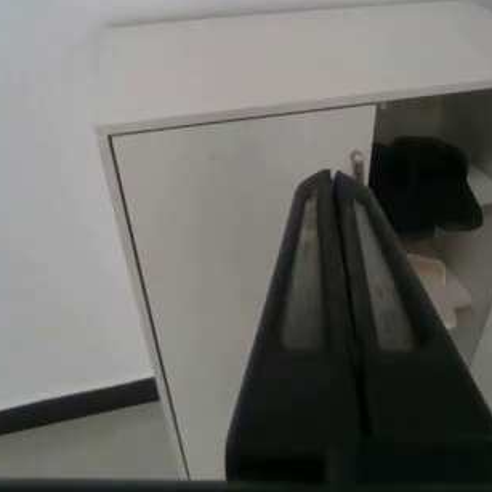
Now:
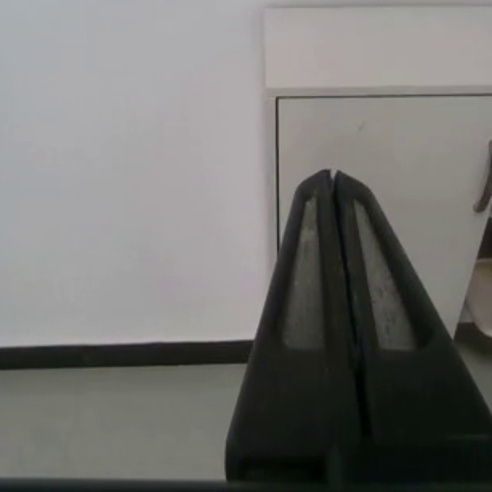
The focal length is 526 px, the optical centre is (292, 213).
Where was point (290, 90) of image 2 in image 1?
[123, 126]
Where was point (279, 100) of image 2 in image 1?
[113, 138]
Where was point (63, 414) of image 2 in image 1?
out of view
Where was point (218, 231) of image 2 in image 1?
[92, 272]
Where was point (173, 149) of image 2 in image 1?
[23, 191]
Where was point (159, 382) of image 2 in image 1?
[52, 443]
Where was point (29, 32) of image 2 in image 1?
out of view
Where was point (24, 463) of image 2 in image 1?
out of view
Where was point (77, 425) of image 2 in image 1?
out of view
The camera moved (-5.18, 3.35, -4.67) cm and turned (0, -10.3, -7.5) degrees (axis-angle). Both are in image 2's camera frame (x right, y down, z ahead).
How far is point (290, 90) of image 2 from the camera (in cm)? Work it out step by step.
Same point in image 1: (123, 126)
Lens distortion: small
With the camera's turn undone = (123, 126) rotated by (0, 10.3, 7.5) degrees = (234, 115)
Disparity in x = 234 - 290 = -56 px
Pixels from centre = 234 - 292 = -58 px
Depth = (focal length * move right - pixels from centre * move ahead) / disparity = (526 * (-5.18) - (-58) * (-4.67)) / (-56) = (-2724.68 - 270.86) / (-56) = -2995.54 / (-56) = 53.5 cm
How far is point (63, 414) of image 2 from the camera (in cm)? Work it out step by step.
Same point in image 1: out of view, so can't triangulate
Estimated depth: about 116.5 cm
